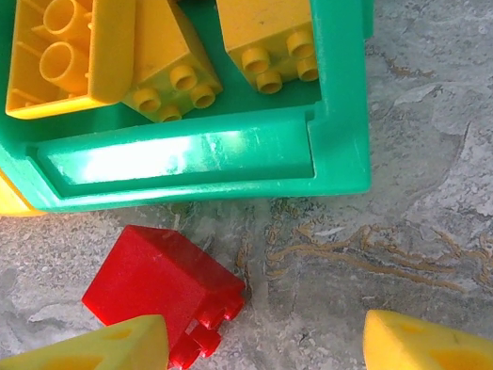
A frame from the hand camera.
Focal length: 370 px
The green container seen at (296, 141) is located 0.05 m from the end effector's fingertips.
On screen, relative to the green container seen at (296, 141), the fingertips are lower.
